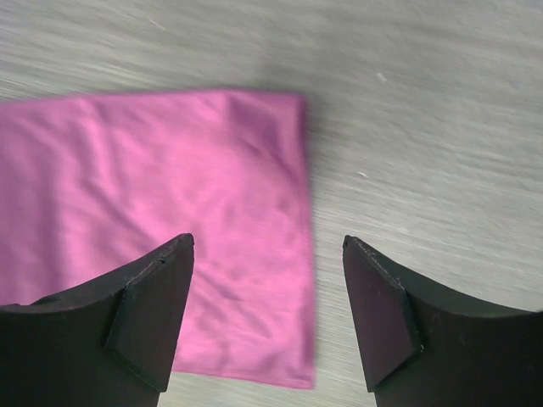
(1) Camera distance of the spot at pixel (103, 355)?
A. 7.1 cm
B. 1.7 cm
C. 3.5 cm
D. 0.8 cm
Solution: A
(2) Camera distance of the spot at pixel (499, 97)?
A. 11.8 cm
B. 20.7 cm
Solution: B
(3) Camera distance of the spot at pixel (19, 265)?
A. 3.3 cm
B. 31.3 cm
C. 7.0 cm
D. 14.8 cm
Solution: B
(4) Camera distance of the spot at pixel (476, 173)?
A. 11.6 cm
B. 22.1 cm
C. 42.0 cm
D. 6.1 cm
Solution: B
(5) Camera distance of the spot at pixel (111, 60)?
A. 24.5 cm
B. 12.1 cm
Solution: A
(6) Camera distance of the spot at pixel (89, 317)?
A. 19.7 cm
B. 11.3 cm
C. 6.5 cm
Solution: C
